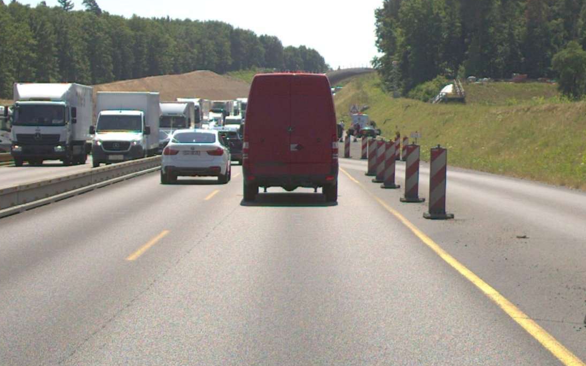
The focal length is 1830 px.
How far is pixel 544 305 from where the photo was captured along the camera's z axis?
15.9m

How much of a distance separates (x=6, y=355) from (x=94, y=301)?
3783 millimetres

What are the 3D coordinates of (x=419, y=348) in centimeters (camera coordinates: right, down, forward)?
(89, 115, 1287)

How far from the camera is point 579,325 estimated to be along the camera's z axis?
14.3m

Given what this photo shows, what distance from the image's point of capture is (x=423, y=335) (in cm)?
1358

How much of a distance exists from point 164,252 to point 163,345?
9.50m

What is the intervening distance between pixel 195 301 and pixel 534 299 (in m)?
3.05

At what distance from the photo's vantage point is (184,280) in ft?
59.9

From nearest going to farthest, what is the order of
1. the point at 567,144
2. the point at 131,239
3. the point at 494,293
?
the point at 494,293 < the point at 131,239 < the point at 567,144

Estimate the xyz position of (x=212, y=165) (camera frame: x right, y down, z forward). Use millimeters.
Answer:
(-2150, -467, 48672)

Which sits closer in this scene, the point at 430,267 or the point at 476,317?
the point at 476,317

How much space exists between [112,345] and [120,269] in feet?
21.9

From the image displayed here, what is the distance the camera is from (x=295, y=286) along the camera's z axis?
17624 mm

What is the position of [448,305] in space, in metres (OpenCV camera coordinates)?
(1.35, 1.06, 15.91)

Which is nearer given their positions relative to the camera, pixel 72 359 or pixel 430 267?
pixel 72 359

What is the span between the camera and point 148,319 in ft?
48.1

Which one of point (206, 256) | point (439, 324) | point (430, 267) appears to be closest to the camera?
point (439, 324)

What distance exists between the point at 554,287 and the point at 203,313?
13.9ft

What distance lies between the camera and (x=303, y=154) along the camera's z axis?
119 ft

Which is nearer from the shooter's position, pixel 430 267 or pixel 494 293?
pixel 494 293

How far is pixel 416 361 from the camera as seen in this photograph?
12040 millimetres

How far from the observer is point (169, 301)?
1627 cm

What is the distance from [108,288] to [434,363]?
6.03 meters
